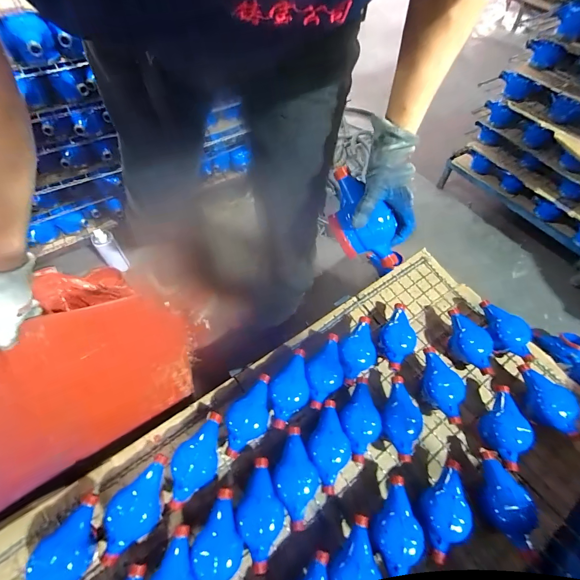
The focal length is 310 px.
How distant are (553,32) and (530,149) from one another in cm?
32.2

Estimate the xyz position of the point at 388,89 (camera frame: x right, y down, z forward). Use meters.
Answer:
(0.636, -1.303, 2.043)

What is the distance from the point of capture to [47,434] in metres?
0.56

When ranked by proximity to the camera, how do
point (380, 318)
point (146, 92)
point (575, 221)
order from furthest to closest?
point (575, 221) → point (380, 318) → point (146, 92)

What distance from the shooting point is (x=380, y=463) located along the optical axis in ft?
2.11

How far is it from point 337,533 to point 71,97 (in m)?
1.16

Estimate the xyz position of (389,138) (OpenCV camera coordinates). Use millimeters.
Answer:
(129, -196, 407)

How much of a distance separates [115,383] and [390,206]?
1.899 ft

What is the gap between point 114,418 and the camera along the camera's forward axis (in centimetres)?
63.5

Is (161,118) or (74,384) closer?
(161,118)

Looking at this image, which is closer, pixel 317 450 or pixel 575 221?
pixel 317 450

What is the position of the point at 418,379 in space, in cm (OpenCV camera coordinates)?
(29.9, 20.8, 73.5)

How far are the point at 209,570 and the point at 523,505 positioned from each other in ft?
1.71

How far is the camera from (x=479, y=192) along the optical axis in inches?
50.82

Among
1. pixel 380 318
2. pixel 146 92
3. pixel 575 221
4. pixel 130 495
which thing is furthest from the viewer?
pixel 575 221

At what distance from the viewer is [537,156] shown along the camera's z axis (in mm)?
1083

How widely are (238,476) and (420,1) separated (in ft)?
2.49

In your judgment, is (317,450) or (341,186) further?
(317,450)

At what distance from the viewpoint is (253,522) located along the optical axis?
517 mm

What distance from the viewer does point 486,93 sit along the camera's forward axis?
109.7 cm

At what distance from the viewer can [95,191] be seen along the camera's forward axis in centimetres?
101.3

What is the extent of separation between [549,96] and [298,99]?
39.76 inches

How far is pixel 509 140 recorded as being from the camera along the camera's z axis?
1.14 metres
